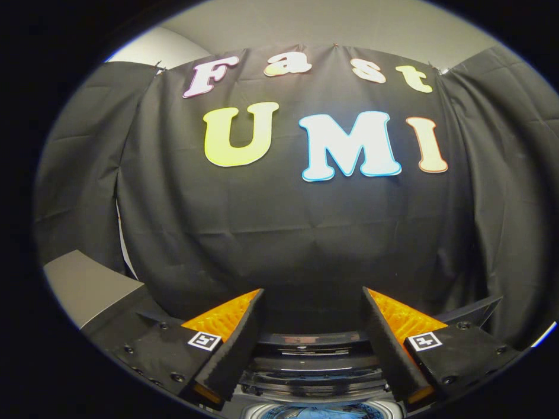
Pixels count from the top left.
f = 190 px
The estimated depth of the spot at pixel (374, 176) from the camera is 0.569 metres.
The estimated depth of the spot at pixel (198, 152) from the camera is 0.697 metres.
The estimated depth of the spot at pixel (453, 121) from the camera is 0.546 metres.
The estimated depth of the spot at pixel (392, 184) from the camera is 0.562 metres.
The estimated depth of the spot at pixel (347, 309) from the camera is 0.590 metres.
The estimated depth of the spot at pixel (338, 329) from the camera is 0.601 metres.
